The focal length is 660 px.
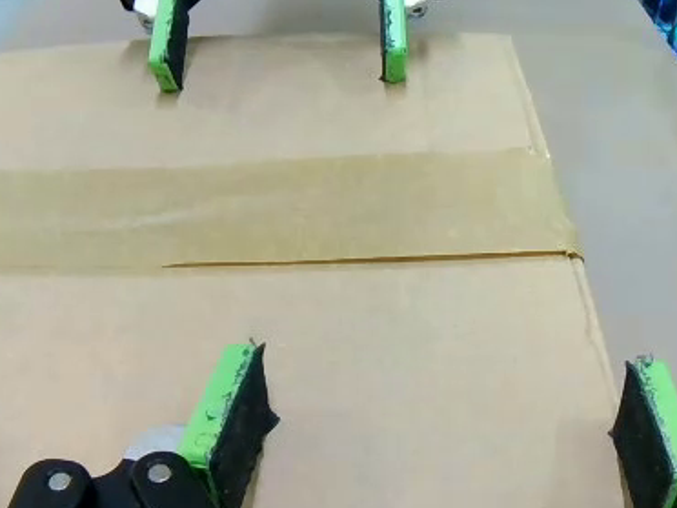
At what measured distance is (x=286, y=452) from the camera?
148mm

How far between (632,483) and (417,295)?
7.8cm

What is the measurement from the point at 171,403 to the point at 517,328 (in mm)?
91

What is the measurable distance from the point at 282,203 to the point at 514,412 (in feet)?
0.33

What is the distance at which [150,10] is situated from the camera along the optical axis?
252mm

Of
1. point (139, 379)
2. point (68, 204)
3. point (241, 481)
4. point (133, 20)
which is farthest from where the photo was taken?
point (133, 20)

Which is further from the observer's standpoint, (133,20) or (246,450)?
(133,20)

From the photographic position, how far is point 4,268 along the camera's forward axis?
191 mm

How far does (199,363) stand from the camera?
16.5 centimetres

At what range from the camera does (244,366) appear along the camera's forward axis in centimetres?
13.3

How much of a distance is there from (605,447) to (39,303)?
158mm

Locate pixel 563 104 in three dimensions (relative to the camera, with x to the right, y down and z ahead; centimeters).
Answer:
(15.1, -10.0, 41.9)

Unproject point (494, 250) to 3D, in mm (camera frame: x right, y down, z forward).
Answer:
(45, -1, 190)

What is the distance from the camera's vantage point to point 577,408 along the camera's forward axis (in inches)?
5.86

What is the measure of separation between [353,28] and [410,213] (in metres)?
0.34

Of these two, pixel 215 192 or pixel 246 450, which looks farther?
pixel 215 192

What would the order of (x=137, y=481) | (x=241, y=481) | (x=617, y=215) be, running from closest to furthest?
(x=137, y=481) < (x=241, y=481) < (x=617, y=215)

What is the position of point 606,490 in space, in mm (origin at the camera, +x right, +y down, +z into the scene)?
(58, 54, 133)

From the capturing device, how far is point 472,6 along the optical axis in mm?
521

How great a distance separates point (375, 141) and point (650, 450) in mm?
146

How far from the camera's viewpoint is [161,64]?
24.3cm

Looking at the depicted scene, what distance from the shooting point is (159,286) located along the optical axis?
0.603 ft
